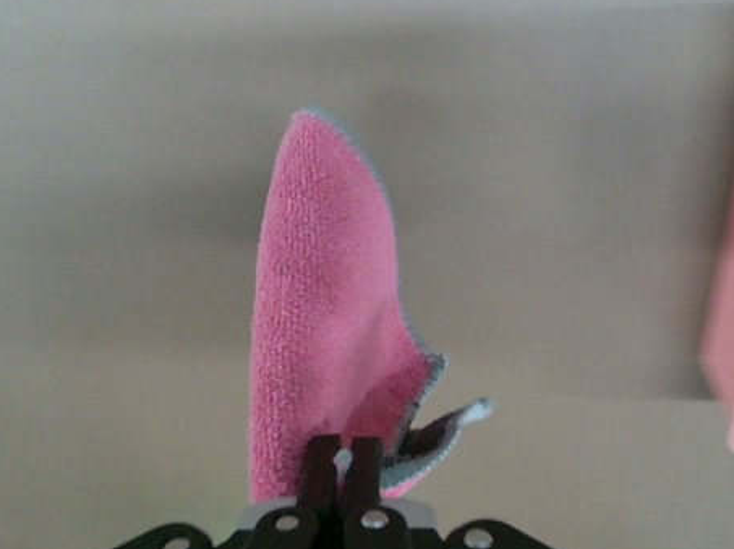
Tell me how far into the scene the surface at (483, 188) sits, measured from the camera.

About 0.497 m.

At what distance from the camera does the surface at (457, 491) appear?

About 0.642 m.

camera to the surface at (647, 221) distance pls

About 0.489 m.

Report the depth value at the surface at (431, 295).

About 0.547 m.

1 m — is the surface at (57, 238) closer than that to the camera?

Yes.

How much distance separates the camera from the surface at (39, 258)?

About 0.587 m.

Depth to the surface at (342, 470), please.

About 0.144 m.

